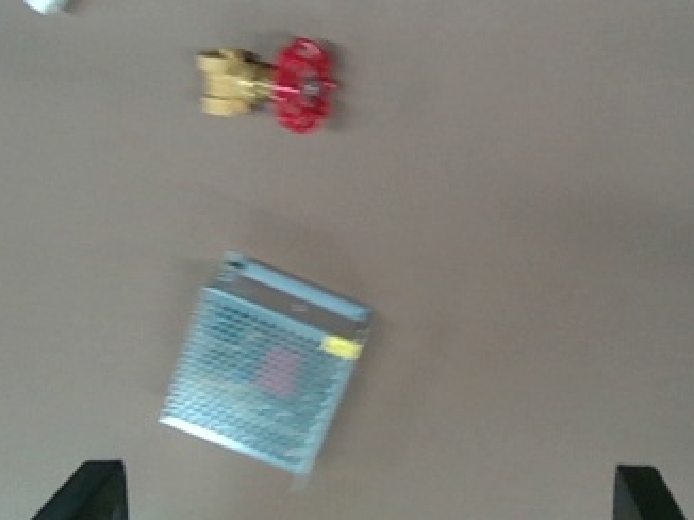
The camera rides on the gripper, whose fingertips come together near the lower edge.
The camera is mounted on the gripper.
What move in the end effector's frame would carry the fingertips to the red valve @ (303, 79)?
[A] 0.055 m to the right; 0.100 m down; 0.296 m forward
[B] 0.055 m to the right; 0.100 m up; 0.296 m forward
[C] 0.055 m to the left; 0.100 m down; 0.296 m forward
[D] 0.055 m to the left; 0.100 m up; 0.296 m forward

D

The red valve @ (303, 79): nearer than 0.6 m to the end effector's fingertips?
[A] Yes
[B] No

A

